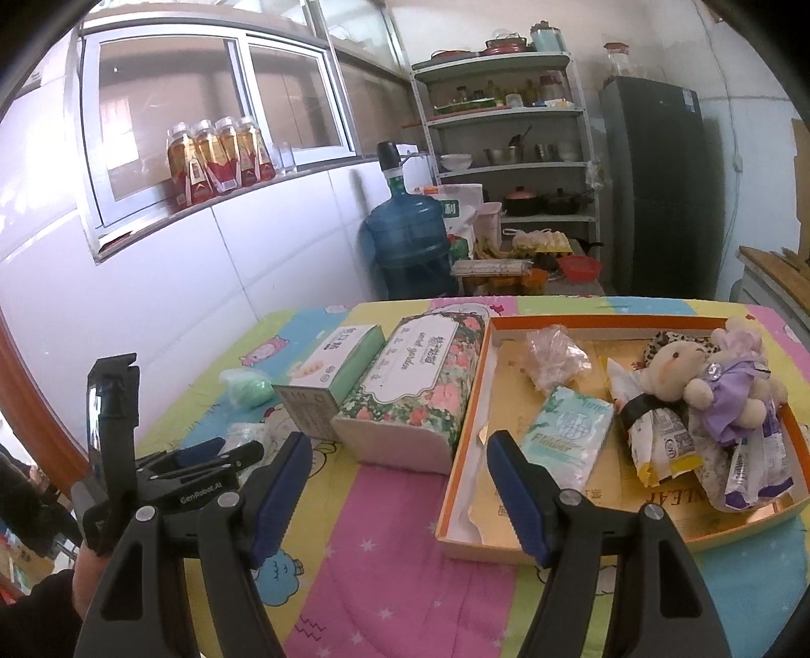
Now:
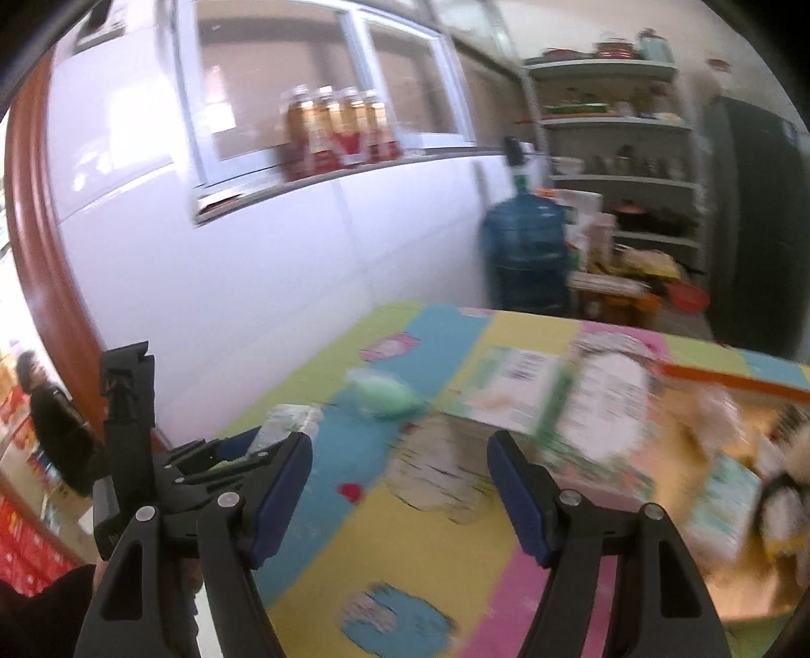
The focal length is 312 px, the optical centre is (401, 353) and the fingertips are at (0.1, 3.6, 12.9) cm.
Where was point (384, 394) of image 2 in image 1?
[250, 386]
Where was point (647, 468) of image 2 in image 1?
[441, 403]
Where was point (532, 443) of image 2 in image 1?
[332, 396]
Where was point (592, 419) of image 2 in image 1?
[390, 370]
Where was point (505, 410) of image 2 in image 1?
[317, 374]
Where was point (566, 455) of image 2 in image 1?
[363, 402]
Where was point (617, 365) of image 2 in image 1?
[426, 324]
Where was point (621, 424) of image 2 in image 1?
[417, 370]
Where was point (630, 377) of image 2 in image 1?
[438, 332]
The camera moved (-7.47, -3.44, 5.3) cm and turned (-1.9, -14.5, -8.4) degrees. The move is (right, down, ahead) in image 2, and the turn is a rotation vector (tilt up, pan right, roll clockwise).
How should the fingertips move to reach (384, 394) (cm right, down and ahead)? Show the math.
Same point in image 1: (250, 386)
Lens distortion: too large to triangulate
Estimated depth ≈ 30.2 cm
Right of the camera = (x − centre x) × depth ÷ focal length = (384 − 401) × 30.2 ÷ 312 = -1.6 cm
Down from the camera = (y − centre y) × depth ÷ focal length = (394 − 353) × 30.2 ÷ 312 = 4.0 cm
From the fingertips = (right, down, depth) − fingertips = (-1.6, 4.0, 30.2) − (0.1, 3.6, 12.9) = (-1.7, 0.4, 17.3) cm
Would closing now pinch that exact spot? no
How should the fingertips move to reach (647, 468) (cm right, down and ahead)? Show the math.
Same point in image 1: (441, 403)
Lens distortion: too large to triangulate
Estimated depth ≈ 12.9 cm
Right of the camera ≈ 14.3 cm
Down from the camera ≈ 6.6 cm
From the fingertips = (right, down, depth) − fingertips = (14.3, 6.6, 12.9) − (0.1, 3.6, 12.9) = (14.2, 3.0, 0.0) cm
Would closing now pinch that exact spot? no
